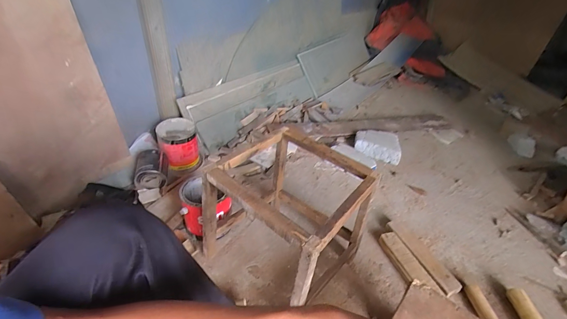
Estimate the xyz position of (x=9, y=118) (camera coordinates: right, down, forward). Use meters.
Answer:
(-0.758, -0.113, 0.798)

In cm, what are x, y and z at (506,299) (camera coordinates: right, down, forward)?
(62.7, 39.2, 81.0)

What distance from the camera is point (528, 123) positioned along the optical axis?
176.7 cm

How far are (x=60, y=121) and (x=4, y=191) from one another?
0.242 meters

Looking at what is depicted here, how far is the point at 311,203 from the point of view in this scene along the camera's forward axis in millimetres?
1103

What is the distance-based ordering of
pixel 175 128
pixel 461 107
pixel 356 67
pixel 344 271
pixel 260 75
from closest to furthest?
pixel 344 271
pixel 175 128
pixel 260 75
pixel 461 107
pixel 356 67

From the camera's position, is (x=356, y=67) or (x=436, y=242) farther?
(x=356, y=67)

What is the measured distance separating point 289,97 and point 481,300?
1268mm

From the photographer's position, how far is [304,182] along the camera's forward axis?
1.190 metres

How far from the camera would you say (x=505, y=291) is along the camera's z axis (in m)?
0.828

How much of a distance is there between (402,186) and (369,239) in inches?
14.04

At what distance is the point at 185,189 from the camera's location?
3.040ft

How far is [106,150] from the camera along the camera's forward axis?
3.399 ft

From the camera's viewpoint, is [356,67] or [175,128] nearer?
[175,128]

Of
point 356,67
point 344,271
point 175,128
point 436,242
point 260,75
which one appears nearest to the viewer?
point 344,271

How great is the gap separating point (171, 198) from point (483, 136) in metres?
1.619

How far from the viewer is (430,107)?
1831 mm

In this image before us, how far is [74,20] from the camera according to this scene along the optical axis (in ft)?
2.613

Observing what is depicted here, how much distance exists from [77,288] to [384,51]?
8.635 ft

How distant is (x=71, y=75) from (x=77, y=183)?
1.128ft

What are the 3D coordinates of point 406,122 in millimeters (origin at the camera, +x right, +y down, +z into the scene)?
(687, -204, 1611)

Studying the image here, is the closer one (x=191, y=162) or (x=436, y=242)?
(x=436, y=242)

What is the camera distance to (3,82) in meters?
0.757
